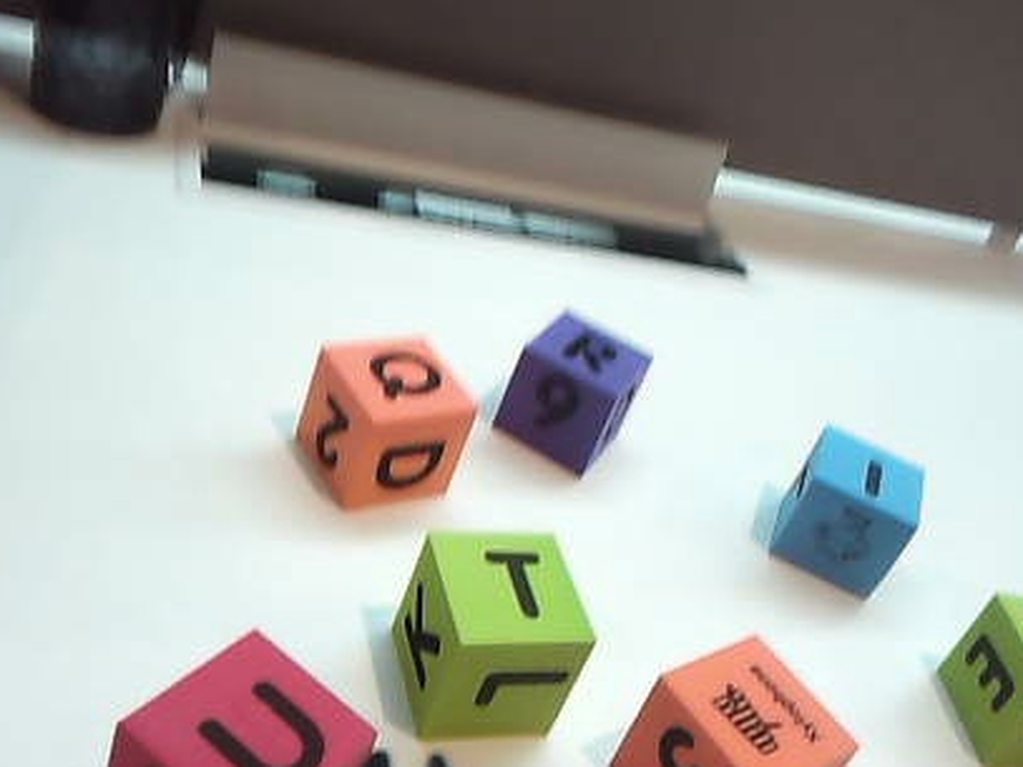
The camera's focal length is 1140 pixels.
Of the magenta cube at [232, 765] and the blue block at [848, 516], the one in front from the camera's view is the magenta cube.
Going straight from the magenta cube at [232, 765] to the blue block at [848, 516] covers 12.1 inches.
For the blue block at [848, 516], the width is 2.1 inches.
